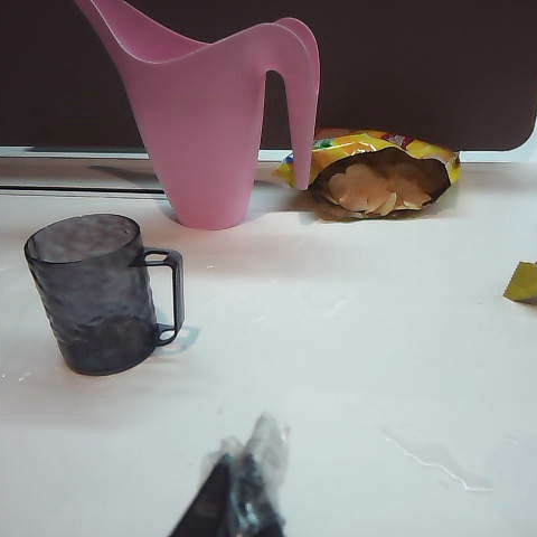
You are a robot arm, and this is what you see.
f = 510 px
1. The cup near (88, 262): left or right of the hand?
left
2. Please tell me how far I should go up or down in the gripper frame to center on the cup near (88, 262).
down 8.8cm
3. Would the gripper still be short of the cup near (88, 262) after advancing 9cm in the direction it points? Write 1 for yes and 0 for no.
1
